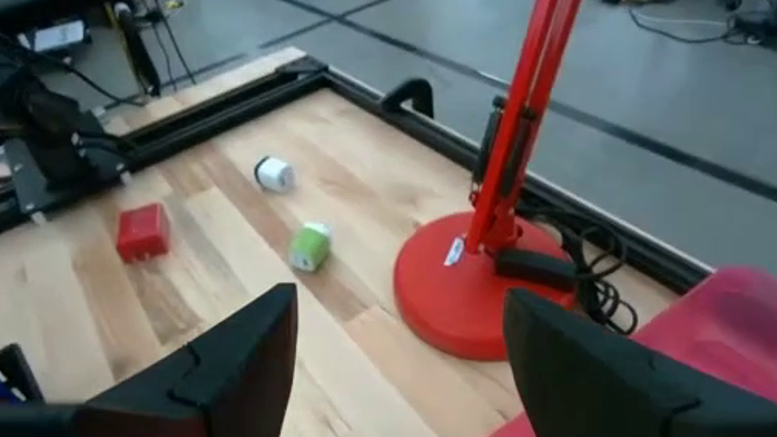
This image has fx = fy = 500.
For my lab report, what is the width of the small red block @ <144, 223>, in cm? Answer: About 5.1 centimetres
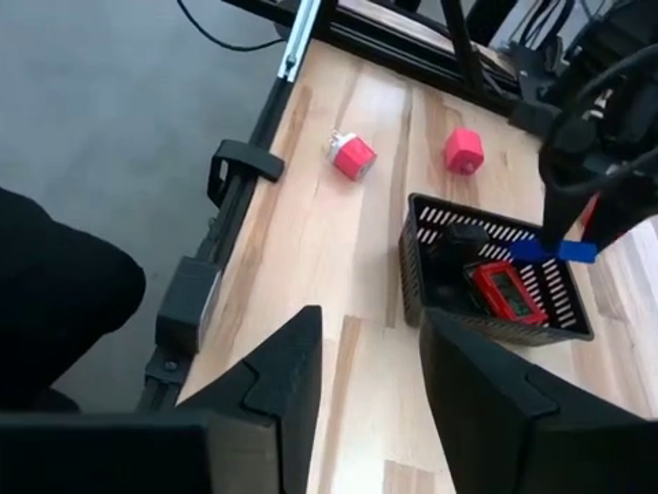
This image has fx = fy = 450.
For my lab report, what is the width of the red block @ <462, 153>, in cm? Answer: About 4.1 centimetres
